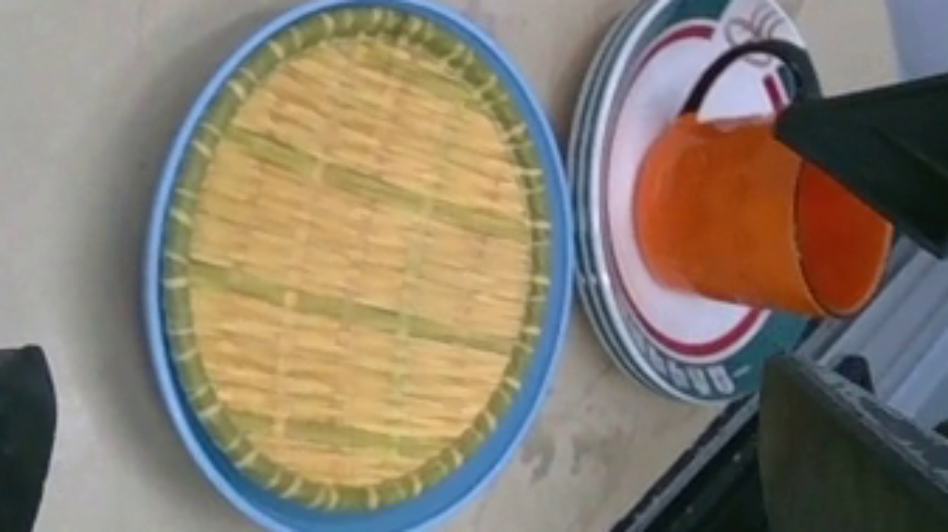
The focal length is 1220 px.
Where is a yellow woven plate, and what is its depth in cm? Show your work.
Location: (358, 277)
Edge pixels: (350, 7), (365, 508)
Size in the image = sqrt((365 - 350)^2 + (508 - 7)^2) = 501 px
Real size: about 17.6 cm
Depth = focal length * real size / size in the image = 1220 * 17.6 / 501 = 42.9 cm
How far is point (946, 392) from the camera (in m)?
0.820
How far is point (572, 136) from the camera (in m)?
0.538
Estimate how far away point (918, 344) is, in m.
0.789
